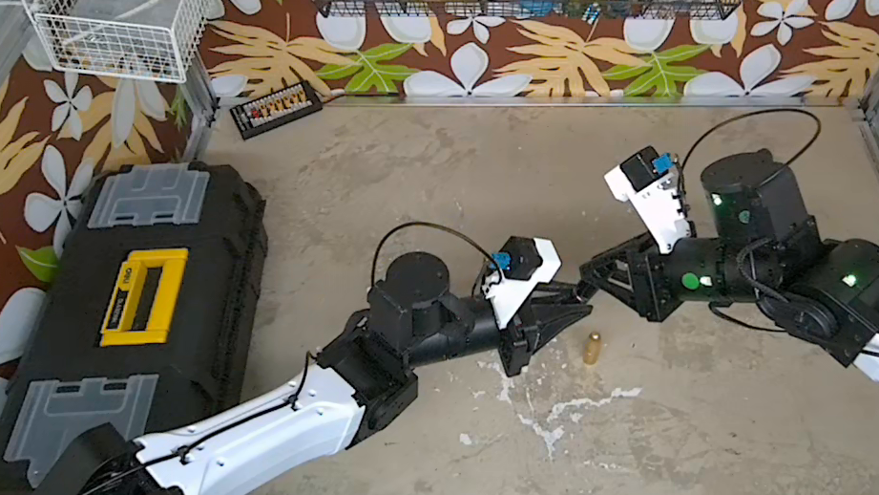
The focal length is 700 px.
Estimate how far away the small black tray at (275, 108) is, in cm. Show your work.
Physical size ~ 14.2 cm
Endpoints: (235, 123), (315, 93)
Size in the image = sqrt((315 - 235)**2 + (123 - 93)**2) = 85 px
Distance = focal length * physical size / size in the image = 700 * 14.2 / 85 = 116.9 cm
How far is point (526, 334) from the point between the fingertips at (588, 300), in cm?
9.6
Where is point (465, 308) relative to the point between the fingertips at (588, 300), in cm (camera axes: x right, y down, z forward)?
-12.5, -0.2, -5.2
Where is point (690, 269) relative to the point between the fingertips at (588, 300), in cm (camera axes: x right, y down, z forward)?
7.4, -5.0, -12.2
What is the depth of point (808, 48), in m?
1.186
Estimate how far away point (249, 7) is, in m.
1.114
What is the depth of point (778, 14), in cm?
113.4
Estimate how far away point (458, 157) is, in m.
1.162
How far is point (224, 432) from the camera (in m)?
0.499
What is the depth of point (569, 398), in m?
0.905
